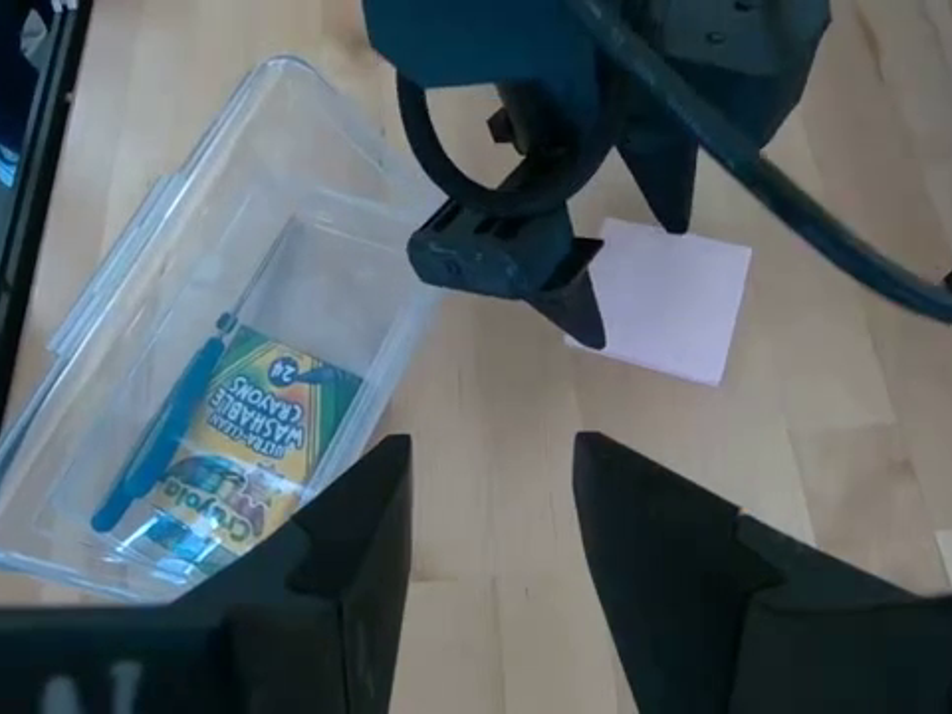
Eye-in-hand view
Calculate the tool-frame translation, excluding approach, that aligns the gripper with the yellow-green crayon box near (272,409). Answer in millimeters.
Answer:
To center the yellow-green crayon box near (272,409) on the tool axis, the gripper moves 92 millimeters left and 78 millimeters down.
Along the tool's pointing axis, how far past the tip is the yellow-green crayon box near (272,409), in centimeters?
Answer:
I'd say 18.9 centimeters.
